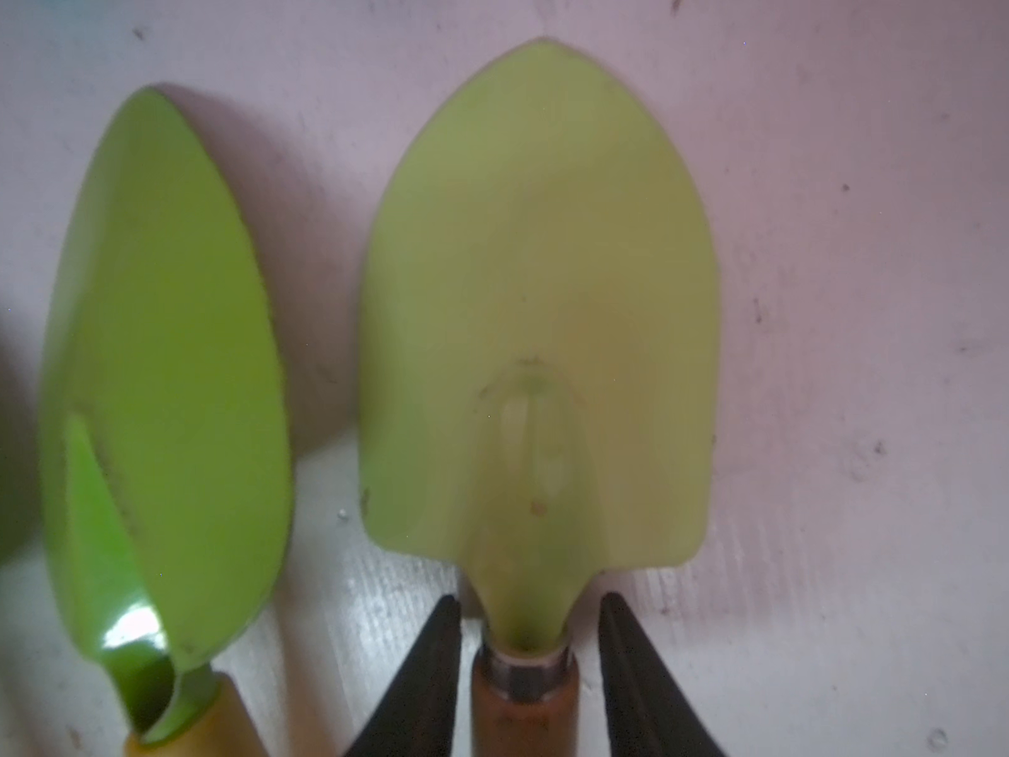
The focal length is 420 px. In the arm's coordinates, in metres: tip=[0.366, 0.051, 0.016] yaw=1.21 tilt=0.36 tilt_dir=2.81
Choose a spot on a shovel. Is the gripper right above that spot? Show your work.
Shovel: pixel (163, 421)
Spot straight below the gripper: (529, 619)
Error right in the image ≈ -0.063 m
Error up in the image ≈ 0.046 m
Image right, in the arm's axes = (cos(yaw), sin(yaw)) = (cos(1.21), sin(1.21)) = (0.353, 0.936)
Image up, in the arm's axes = (-sin(yaw), cos(yaw)) = (-0.936, 0.353)
Move = error right · image right + error up · image up = -0.063 · (0.353, 0.936) + 0.046 · (-0.936, 0.353) = (-0.065, -0.043) m
Goal = tip + move = (0.366, 0.051) + (-0.065, -0.043) = (0.301, 0.008) m
Length of the move = √((-0.065)² + (-0.043)²) = 0.078 m
Lined up (within 0.02 m)? 0.078 ≥ 0.02, so no
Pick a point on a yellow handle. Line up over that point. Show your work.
Yellow handle: pixel (222, 734)
Spot straight below the gripper: (529, 619)
Error right in the image ≈ -0.060 m
Error up in the image ≈ -0.013 m
Image right, in the arm's axes = (cos(yaw), sin(yaw)) = (cos(1.21), sin(1.21)) = (0.353, 0.936)
Image up, in the arm's axes = (-sin(yaw), cos(yaw)) = (-0.936, 0.353)
Move = error right · image right + error up · image up = -0.060 · (0.353, 0.936) + (-0.013) · (-0.936, 0.353) = (-0.009, -0.061) m
Goal = tip + move = (0.366, 0.051) + (-0.009, -0.061) = (0.357, -0.010) m
Length of the move = √((-0.009)² + (-0.061)²) = 0.062 m
Lined up before the move (within 0.02 m)? 0.062 ≥ 0.02, so no
